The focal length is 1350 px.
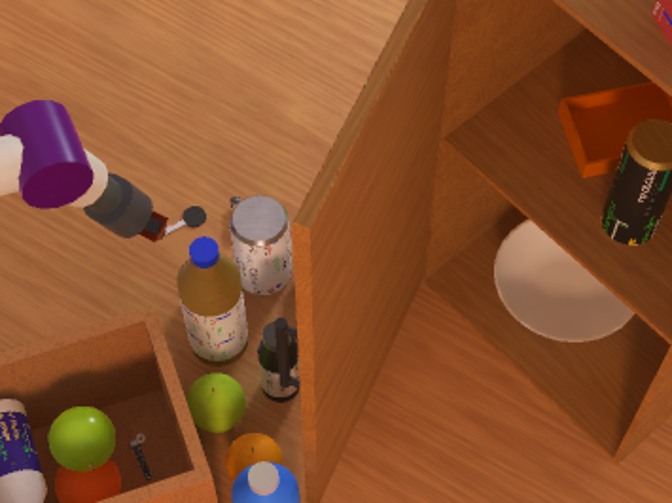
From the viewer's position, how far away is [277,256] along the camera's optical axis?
1510 millimetres

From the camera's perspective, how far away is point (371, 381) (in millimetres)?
1493

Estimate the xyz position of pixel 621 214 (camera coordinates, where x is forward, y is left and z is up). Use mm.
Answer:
(1235, -260, 33)

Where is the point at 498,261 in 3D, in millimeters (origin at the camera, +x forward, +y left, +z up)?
(1554, -187, -12)

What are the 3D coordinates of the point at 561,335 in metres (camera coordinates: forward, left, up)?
(1.525, -0.255, -0.095)

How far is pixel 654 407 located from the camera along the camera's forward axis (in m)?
1.372

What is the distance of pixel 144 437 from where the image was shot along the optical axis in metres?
1.470

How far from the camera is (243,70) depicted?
68.72 inches

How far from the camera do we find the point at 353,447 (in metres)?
1.485

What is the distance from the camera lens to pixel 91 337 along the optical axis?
4.474 feet

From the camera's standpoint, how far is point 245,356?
5.055 feet

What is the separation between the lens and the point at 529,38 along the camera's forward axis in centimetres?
131.9
